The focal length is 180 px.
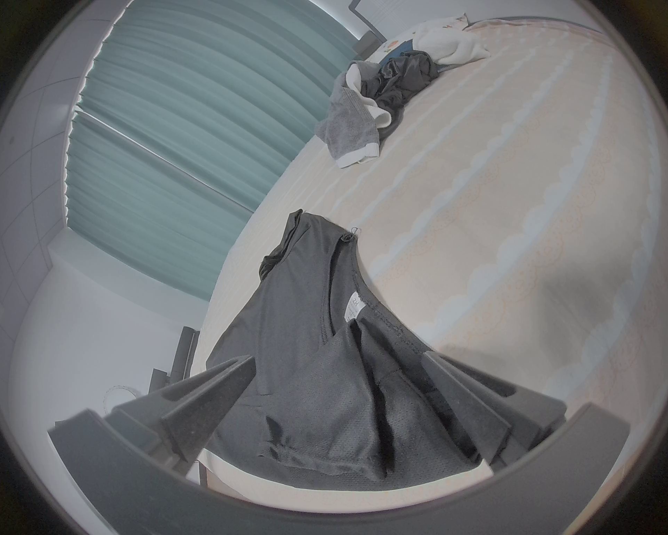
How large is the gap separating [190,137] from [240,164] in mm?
500

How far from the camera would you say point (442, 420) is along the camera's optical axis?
71 mm

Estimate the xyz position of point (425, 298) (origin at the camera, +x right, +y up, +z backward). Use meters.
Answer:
(0.066, -0.023, -0.121)

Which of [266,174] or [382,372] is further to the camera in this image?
[266,174]

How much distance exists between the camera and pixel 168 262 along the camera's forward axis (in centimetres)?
170.5

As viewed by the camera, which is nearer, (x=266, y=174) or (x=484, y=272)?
(x=484, y=272)

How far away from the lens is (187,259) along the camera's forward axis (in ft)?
5.860

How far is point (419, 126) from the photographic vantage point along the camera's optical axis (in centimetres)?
21.4

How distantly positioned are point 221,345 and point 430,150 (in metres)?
0.607

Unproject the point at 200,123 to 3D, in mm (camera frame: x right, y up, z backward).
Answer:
(-1057, 1144, -979)

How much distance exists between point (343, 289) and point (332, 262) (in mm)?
42

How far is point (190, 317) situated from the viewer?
1.968m

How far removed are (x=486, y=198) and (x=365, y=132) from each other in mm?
238

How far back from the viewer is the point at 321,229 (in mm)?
255

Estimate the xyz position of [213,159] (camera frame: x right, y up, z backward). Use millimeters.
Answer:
(-1020, 912, -1213)

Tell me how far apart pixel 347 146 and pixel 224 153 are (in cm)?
148.7

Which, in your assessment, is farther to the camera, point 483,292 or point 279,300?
point 279,300

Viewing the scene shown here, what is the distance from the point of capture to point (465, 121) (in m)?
0.150

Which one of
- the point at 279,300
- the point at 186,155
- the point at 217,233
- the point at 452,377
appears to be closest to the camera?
the point at 452,377

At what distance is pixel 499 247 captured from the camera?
0.093 meters

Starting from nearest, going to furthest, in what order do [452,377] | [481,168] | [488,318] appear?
[452,377], [488,318], [481,168]

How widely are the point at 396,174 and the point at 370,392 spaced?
0.230m

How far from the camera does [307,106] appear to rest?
3.654ft
